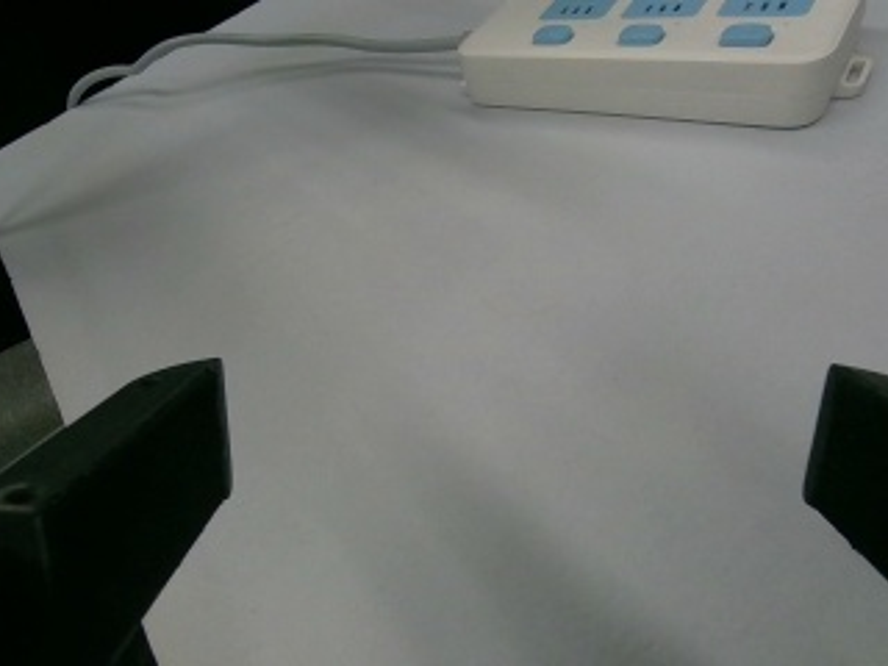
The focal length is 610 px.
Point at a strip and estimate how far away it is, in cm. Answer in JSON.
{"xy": [664, 51], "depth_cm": 24.0}
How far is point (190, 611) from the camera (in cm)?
17.7
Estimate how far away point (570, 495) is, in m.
0.165
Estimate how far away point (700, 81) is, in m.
0.236
